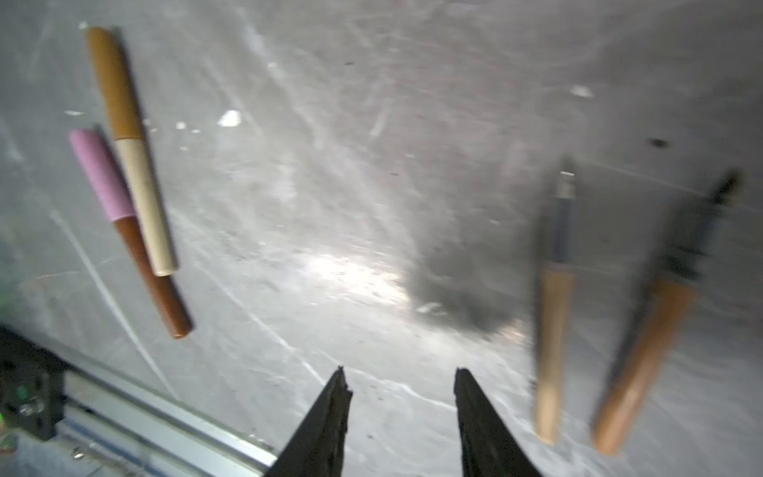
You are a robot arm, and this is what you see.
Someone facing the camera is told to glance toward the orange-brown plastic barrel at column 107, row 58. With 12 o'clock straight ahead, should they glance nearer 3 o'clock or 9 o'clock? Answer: 3 o'clock
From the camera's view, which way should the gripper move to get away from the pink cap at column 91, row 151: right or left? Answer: right
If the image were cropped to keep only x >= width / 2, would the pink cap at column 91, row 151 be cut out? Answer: yes
